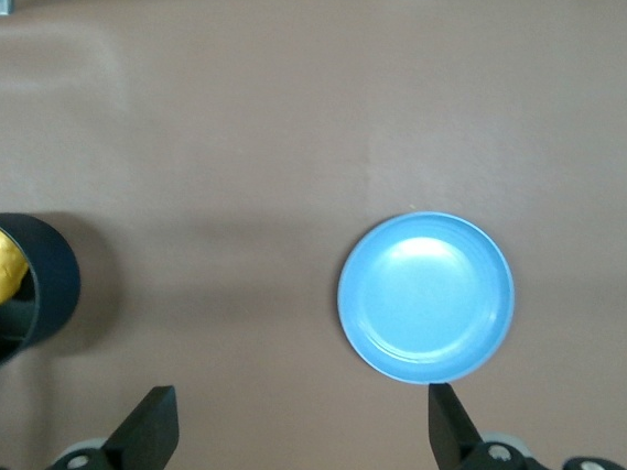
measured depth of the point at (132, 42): 49.5 cm
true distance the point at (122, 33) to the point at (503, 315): 54.3 cm
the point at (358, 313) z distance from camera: 49.0 cm
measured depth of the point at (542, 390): 49.8 cm
